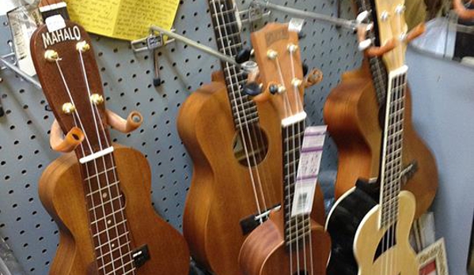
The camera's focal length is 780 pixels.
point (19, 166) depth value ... 3.8 feet.
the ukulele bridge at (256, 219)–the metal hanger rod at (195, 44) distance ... 1.0 feet.
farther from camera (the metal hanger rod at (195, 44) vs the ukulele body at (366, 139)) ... The ukulele body.
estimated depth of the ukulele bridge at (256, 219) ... 4.2 feet.
